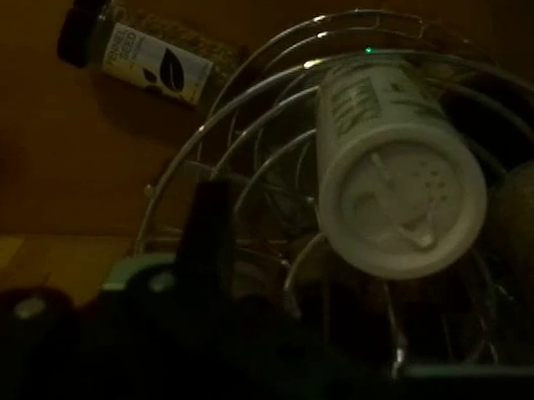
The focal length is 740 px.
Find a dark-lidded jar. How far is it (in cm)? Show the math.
Position in the image: (118, 41)
Edge pixels: (67, 14), (222, 89)
Size in pixels = √((222 - 67)² + (89 - 14)²) = 172 px
Actual size ≈ 8.5 cm
Distance = focal length · actual size / size in pixels = 740 · 8.5 / 172 = 36.6 cm
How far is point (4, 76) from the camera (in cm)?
42.0
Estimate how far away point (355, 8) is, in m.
0.403
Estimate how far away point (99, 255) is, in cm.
42.6
